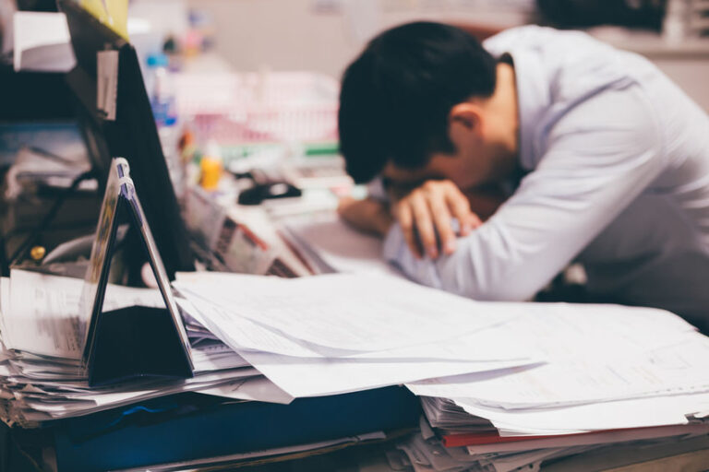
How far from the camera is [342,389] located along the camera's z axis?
1.76ft

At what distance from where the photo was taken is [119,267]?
81cm

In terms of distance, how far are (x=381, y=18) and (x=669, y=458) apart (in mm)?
2844

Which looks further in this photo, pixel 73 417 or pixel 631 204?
pixel 631 204

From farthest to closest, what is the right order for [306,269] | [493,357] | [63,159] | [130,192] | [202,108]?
[202,108] → [63,159] → [306,269] → [493,357] → [130,192]

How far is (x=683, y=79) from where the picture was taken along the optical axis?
2.54m

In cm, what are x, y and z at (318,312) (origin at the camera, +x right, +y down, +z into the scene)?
(-4, 9, 67)

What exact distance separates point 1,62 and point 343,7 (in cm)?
222

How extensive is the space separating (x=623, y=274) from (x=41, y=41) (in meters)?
1.18

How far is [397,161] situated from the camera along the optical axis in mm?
1016

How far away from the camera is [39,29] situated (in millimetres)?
1085

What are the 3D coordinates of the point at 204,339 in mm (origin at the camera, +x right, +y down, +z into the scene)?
(-154, 107, 591)

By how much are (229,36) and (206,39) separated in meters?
0.27

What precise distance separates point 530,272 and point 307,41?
271 centimetres

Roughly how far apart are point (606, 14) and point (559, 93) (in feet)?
6.85

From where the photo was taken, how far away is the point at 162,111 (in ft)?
3.79

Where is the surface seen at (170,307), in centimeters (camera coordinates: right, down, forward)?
(-17, 7, 53)

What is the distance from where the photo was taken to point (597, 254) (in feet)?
3.61

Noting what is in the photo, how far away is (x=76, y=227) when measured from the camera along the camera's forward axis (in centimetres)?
96

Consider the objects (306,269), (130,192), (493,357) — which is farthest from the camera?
(306,269)

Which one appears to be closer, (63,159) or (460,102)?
(460,102)

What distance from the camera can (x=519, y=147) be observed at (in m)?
1.02

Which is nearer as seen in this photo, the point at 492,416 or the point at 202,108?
the point at 492,416
